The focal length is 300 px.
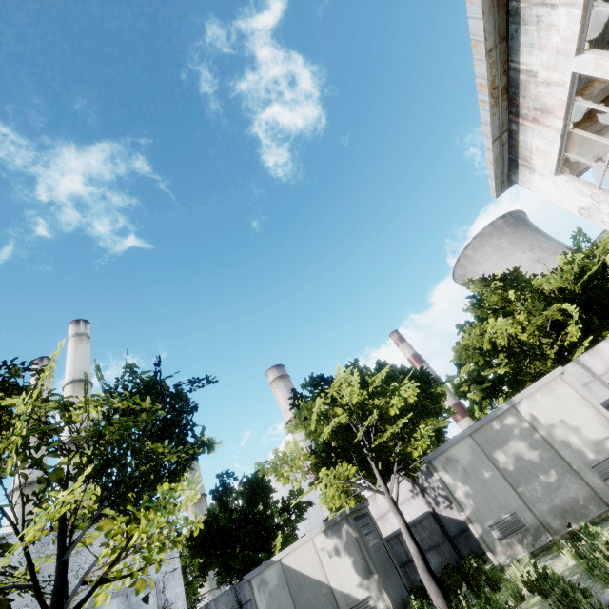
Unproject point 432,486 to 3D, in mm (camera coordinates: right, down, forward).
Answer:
(5753, 8191, 13688)

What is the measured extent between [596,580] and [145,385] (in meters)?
10.5

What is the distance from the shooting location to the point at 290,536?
2109cm

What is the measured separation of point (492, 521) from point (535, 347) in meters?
9.31

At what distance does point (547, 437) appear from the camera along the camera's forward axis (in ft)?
31.2

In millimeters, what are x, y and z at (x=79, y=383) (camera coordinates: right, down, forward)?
(-21675, 7561, 29328)

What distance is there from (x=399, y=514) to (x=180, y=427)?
7866 mm

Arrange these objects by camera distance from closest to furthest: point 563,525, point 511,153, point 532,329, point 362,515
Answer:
1. point 563,525
2. point 511,153
3. point 362,515
4. point 532,329

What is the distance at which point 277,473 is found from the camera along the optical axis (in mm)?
11648

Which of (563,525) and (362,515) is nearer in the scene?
(563,525)

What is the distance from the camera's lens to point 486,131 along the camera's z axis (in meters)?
10.6

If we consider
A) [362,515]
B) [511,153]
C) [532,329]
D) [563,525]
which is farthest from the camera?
[532,329]

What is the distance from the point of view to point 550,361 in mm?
14109

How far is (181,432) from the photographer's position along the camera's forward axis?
30.7 feet

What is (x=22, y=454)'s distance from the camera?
21.7ft

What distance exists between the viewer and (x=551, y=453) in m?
9.34

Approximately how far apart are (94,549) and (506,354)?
20889 mm

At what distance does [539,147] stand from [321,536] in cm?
1597

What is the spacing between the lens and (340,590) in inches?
426

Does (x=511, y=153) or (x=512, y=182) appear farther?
(x=512, y=182)

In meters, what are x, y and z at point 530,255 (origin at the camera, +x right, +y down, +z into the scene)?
(53.67, -11.64, 72.31)

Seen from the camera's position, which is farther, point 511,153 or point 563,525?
point 511,153

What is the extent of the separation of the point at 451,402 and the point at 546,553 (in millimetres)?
70069
